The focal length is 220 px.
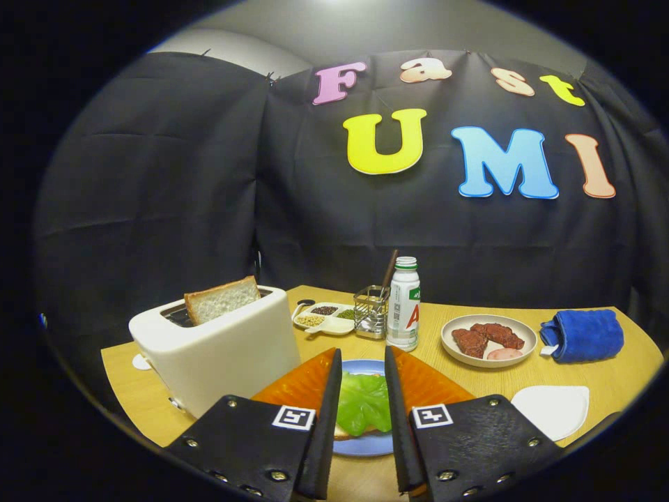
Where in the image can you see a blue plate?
[366,443]

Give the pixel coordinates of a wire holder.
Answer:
(371,312)

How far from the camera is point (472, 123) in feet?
1.704

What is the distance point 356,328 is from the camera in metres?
0.468

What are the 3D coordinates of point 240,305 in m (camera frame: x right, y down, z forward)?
(-0.124, 0.080, 0.266)

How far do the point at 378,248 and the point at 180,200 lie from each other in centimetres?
76.3

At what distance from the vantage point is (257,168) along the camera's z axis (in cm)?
94.1

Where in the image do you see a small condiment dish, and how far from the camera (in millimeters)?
(325,317), 532 millimeters

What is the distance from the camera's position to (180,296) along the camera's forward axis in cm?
69.4

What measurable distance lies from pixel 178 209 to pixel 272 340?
0.719 metres

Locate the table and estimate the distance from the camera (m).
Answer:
(471, 387), 0.235 m

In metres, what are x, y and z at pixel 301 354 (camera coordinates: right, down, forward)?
(-0.074, 0.237, 0.406)

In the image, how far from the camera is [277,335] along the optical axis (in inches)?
10.84

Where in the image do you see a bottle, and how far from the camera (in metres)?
(403, 303), 0.365 metres

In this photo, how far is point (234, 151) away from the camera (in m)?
0.817

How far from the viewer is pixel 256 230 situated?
3.249ft

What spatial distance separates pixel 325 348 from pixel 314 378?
0.363m

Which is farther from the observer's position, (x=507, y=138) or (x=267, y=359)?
(x=507, y=138)

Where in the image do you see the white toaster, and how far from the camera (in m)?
(220,352), 0.186 m

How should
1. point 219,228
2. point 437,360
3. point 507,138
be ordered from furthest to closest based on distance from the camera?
point 219,228 → point 507,138 → point 437,360

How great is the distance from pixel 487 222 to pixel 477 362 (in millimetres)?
479

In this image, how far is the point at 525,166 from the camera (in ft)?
1.474

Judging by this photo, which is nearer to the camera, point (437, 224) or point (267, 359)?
point (267, 359)
